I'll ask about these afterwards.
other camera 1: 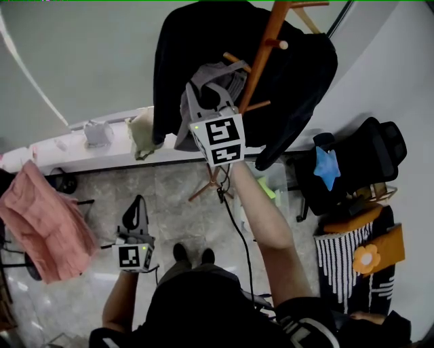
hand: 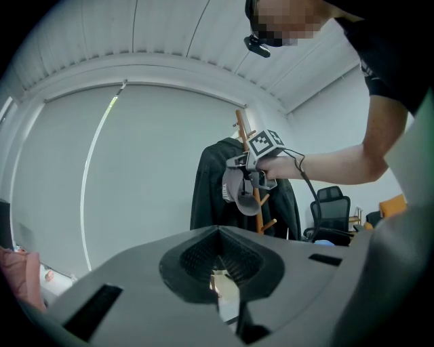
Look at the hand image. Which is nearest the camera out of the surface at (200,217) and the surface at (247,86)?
surface at (200,217)
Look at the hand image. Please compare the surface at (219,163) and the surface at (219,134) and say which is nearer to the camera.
surface at (219,163)
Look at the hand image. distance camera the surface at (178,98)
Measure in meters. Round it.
1.02
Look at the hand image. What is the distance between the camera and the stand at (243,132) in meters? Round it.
0.57
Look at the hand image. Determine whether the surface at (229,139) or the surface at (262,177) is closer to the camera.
surface at (262,177)
